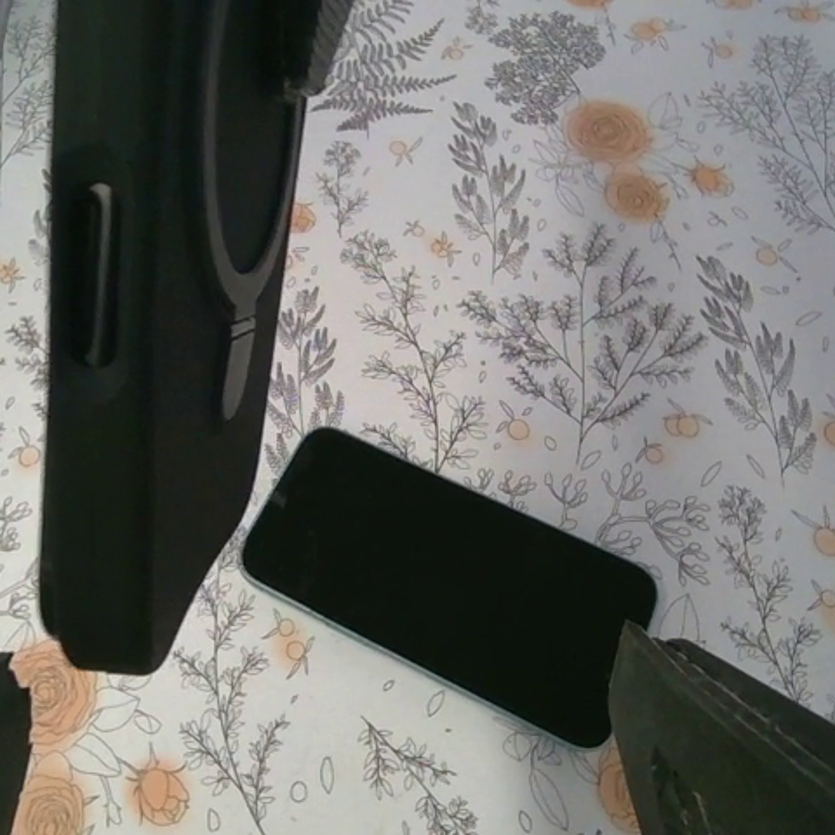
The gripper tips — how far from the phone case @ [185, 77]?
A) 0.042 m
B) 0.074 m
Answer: B
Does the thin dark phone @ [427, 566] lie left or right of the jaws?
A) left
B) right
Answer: B
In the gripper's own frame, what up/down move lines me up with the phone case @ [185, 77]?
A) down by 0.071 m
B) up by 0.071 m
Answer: B
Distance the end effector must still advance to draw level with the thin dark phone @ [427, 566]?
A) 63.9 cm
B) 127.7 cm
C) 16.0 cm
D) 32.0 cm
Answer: C
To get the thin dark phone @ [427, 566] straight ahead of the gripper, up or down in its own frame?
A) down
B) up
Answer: A
